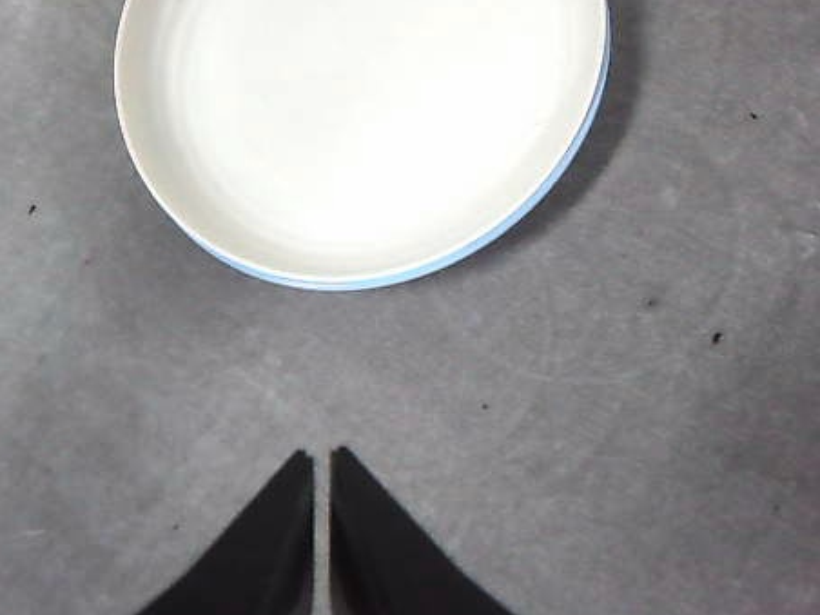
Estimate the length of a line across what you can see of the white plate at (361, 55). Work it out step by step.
True span ≈ 20.7 cm
Edge pixels: (115, 69), (606, 69)
Span in pixels = 606 − 115 = 491 px
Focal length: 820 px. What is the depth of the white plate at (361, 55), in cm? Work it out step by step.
Distance from the camera = focal length × true span / span in pixels = 820 × 20.7 / 491 = 34.6 cm
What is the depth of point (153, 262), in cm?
37.0
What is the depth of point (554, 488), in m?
0.29
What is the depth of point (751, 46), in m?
0.32
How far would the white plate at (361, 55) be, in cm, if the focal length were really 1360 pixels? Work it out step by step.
Distance from the camera = focal length × true span / span in pixels = 1360 × 20.7 / 491 = 57.3 cm
